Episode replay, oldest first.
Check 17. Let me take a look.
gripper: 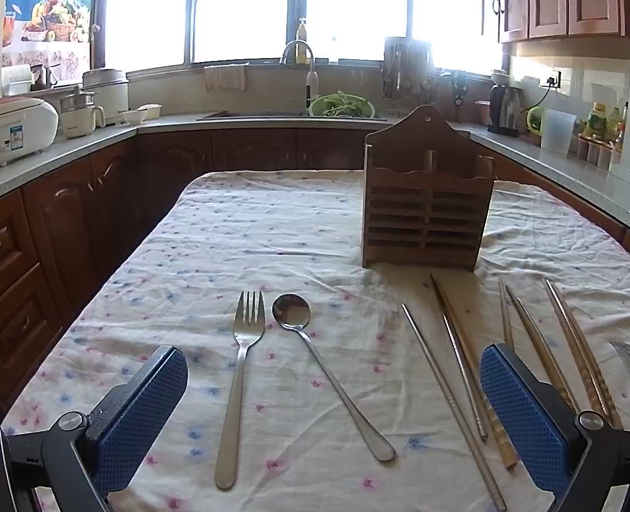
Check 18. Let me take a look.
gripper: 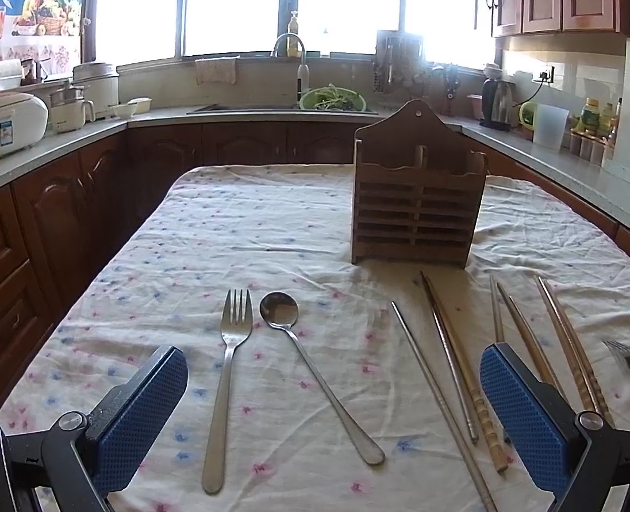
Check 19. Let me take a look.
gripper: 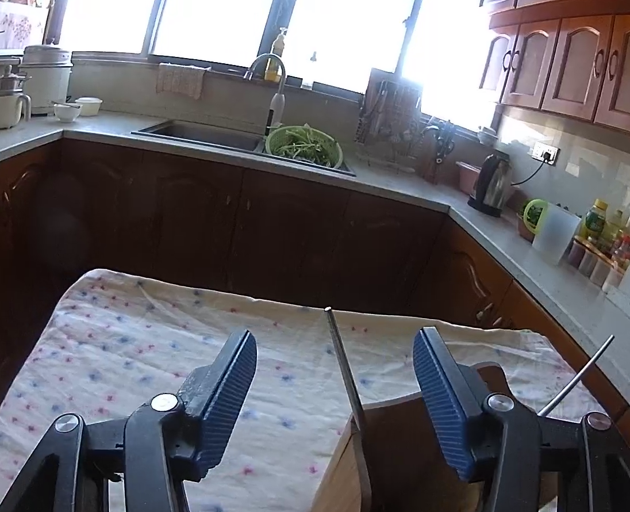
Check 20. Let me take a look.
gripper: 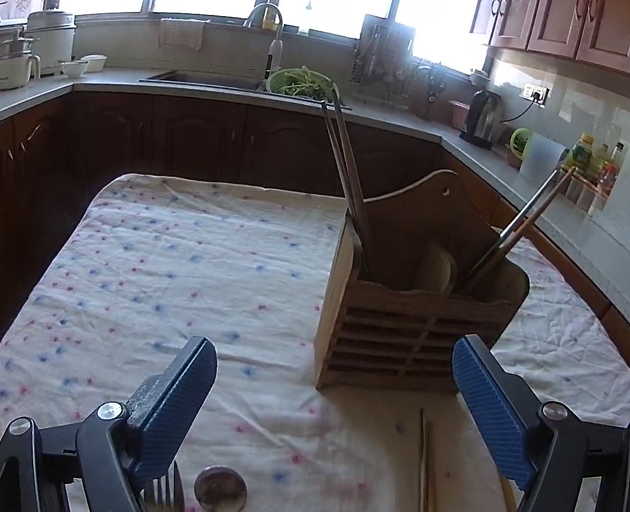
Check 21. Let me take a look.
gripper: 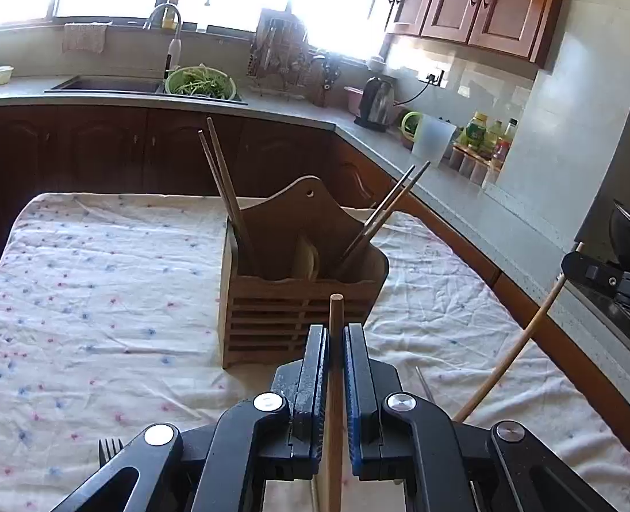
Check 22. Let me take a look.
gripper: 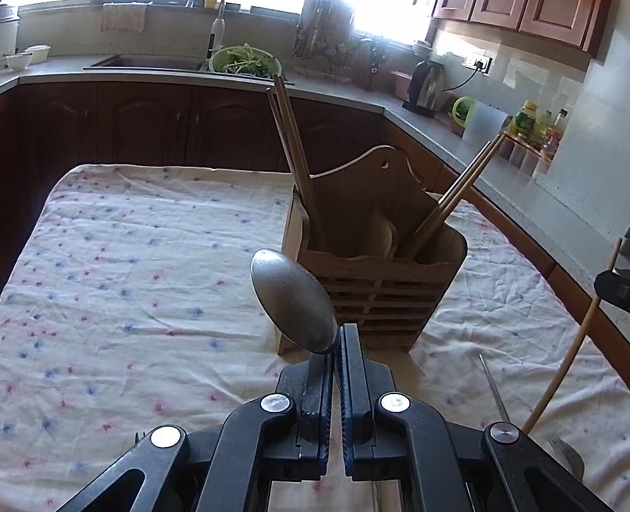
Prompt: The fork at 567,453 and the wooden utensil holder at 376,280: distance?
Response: I get 28.3cm.

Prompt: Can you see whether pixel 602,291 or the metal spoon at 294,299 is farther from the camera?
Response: Pixel 602,291 is farther.

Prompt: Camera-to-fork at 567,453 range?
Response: 25.6cm or so.

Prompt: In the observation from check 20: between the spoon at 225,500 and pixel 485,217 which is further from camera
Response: Probably pixel 485,217.

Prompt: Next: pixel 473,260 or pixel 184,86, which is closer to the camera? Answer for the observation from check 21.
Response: Closer: pixel 473,260

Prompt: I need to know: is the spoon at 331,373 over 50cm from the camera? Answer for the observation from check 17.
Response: No

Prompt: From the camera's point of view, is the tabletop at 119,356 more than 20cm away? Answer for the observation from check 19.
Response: Yes

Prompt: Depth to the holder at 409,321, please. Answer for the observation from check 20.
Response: Roughly 24.8cm from the viewpoint.

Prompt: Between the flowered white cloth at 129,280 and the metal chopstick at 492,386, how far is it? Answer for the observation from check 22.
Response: roughly 40.3cm

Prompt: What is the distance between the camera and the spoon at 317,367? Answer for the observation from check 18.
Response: Around 26.3cm.

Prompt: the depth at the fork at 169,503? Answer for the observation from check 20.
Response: Maybe 17.4cm.

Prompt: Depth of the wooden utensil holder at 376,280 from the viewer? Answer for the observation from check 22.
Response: Approximately 28.2cm.

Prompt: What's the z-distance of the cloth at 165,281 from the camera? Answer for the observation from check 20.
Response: I'd say 35.4cm.

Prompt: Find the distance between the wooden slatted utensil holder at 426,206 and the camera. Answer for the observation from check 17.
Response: I'd say 37.2cm.

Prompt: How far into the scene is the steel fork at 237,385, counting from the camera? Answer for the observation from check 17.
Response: The depth is 24.6cm.

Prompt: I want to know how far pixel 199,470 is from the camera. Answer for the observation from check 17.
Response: Looks like 18.0cm.

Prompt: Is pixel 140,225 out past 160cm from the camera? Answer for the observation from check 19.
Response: No

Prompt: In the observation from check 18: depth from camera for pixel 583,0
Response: Close to 69.1cm.

